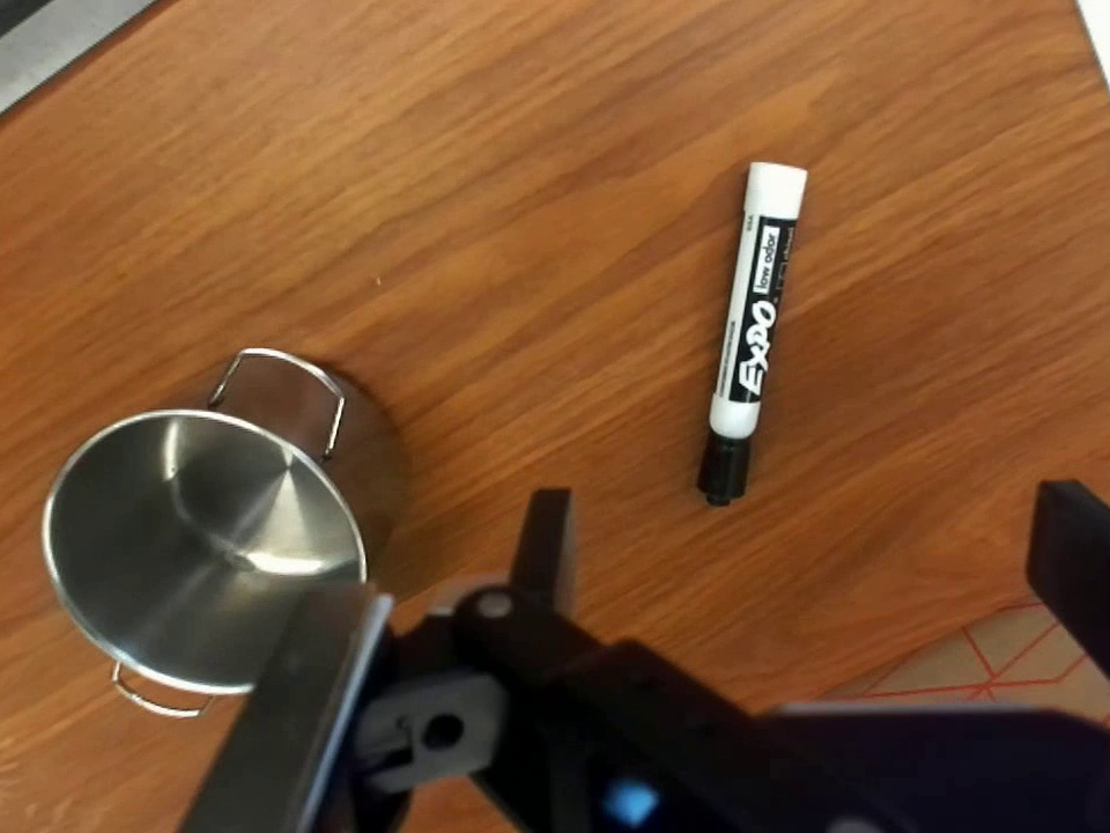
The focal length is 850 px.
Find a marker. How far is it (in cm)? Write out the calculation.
Position in the image: (755, 307)
Edges: (723, 506), (779, 164)
Span in the image = √((779 - 723)² + (506 - 164)²) = 347 px
Actual span ≈ 12.3 cm
Depth = focal length · actual span / span in the image = 850 · 12.3 / 347 = 30.1 cm
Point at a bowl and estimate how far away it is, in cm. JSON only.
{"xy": [149, 510], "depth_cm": 30.5}
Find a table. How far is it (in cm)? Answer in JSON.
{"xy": [498, 230], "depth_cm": 28.8}
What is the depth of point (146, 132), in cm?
27.6
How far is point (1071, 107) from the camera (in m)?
0.277
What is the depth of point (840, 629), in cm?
34.7
